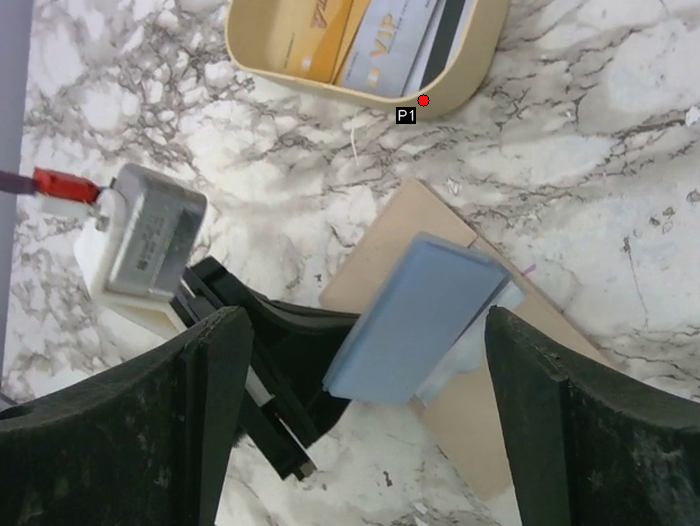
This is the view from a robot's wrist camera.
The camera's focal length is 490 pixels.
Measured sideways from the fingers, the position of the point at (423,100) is 1 inch right.
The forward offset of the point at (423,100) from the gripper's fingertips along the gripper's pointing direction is 6 inches.
